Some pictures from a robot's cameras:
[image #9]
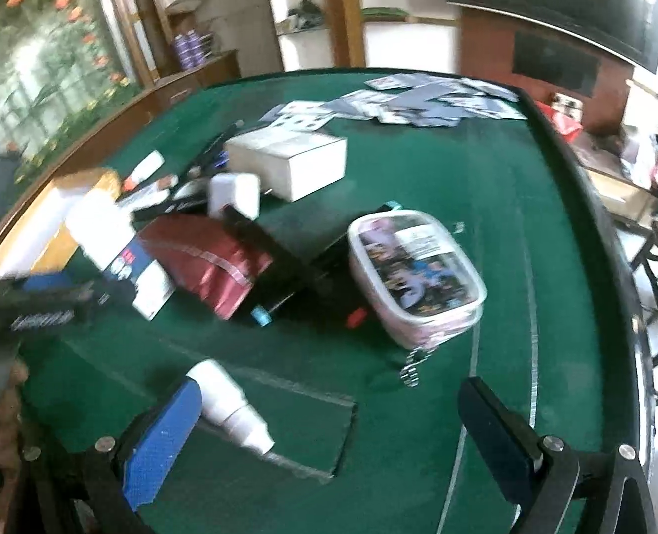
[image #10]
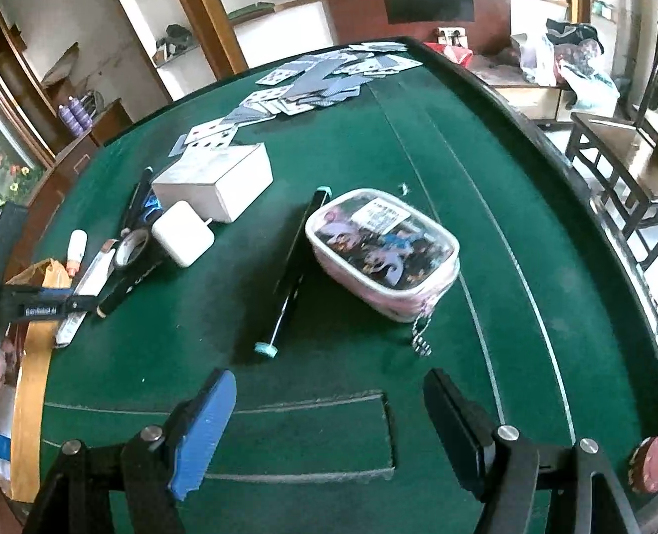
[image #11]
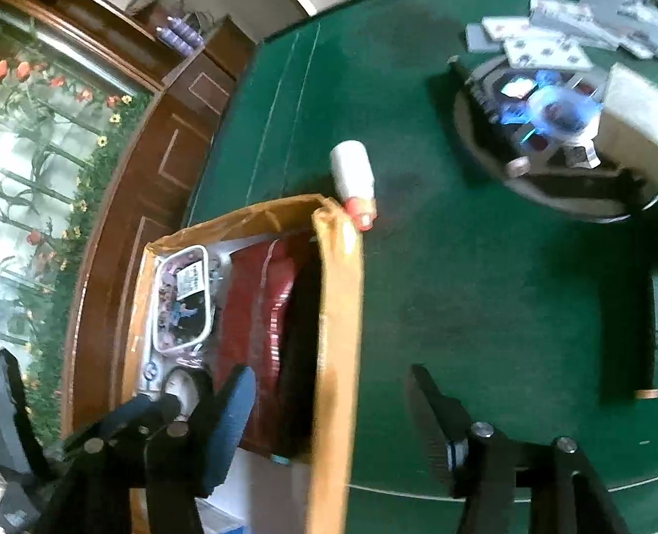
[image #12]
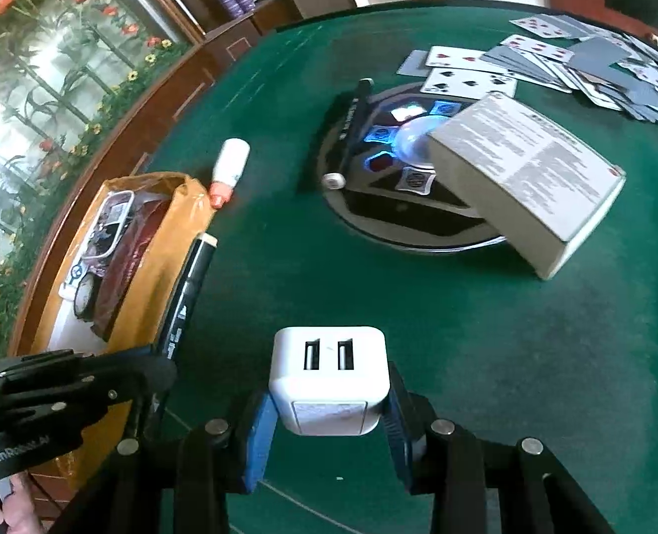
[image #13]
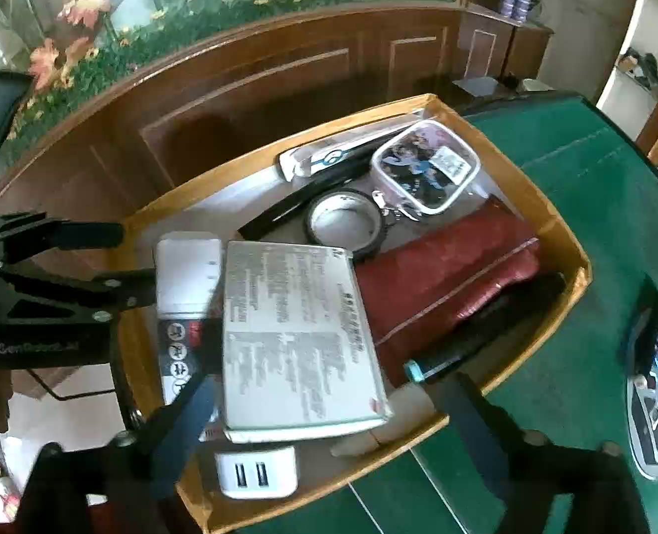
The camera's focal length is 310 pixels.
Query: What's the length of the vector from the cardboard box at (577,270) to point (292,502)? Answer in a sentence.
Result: My estimate is 242 mm.
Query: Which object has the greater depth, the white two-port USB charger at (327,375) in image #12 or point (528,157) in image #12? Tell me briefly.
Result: Point (528,157) in image #12, I'd say.
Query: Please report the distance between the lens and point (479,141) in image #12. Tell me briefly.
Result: 146 mm from the camera.
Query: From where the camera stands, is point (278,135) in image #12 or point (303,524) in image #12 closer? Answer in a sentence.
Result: Point (303,524) in image #12 is nearer the lens.
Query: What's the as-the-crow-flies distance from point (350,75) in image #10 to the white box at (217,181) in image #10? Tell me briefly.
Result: 328 mm or so.
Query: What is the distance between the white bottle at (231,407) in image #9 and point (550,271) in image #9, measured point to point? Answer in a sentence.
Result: They're about 258 mm apart.
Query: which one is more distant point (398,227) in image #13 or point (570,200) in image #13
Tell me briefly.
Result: Point (570,200) in image #13, by depth.
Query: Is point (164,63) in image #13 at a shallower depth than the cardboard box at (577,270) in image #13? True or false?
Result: false
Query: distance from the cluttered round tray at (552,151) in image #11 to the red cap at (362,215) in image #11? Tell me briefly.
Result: roughly 152 mm
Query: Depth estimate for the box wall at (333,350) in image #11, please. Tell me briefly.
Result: 164 mm or so.
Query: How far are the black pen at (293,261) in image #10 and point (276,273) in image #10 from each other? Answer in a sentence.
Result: I'd say 21 mm.
